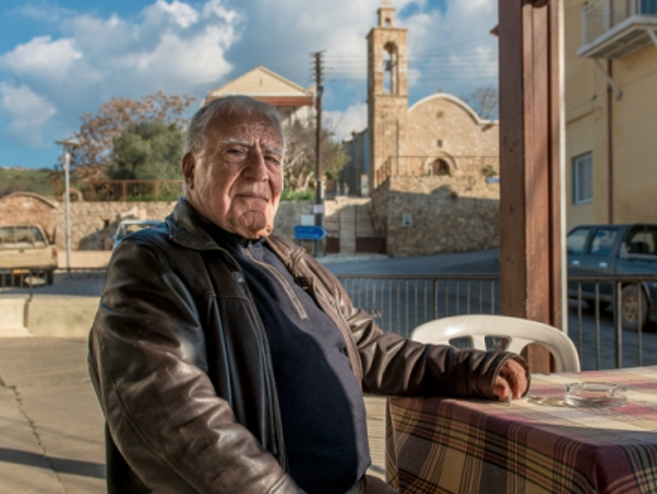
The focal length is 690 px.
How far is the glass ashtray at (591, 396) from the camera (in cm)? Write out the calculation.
Opposite edges: (563, 394), (626, 396)
True size ≈ 16.1 cm
Size in pixels = √((626 - 563)² + (396 - 394)²) = 63 px
Depth = focal length × true size / size in pixels = 690 × 16.1 / 63 = 176.3 cm
